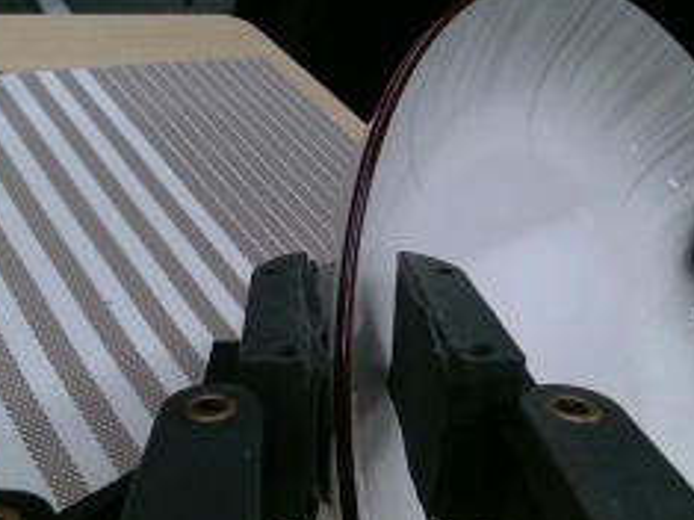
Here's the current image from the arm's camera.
What is the depth value of the plate near x=592, y=291?
=> about 7.2 inches
Please estimate how far the plate near x=592, y=291 lies from the placemat near x=57, y=205.
=> about 9.7 inches
What is the true 3D distance from the spot at pixel x=500, y=42 to the spot at pixel x=240, y=273?
=> about 8.0 inches
